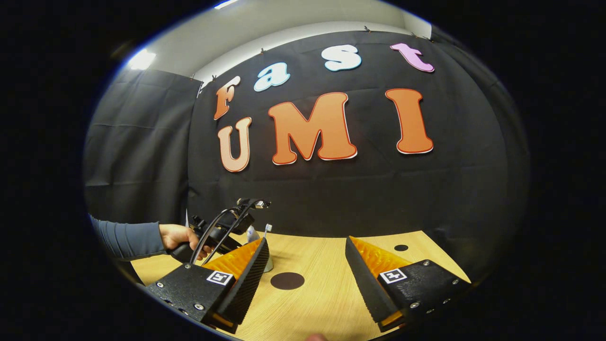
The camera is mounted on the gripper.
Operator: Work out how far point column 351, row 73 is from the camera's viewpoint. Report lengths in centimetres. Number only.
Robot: 50.3
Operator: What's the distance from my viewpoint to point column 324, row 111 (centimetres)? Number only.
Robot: 56.1
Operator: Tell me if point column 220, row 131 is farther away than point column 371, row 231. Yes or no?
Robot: yes
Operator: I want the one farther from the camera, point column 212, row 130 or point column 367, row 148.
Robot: point column 212, row 130
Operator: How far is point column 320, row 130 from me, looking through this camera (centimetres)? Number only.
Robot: 57.5
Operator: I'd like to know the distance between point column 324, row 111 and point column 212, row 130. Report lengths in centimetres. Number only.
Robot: 78.3
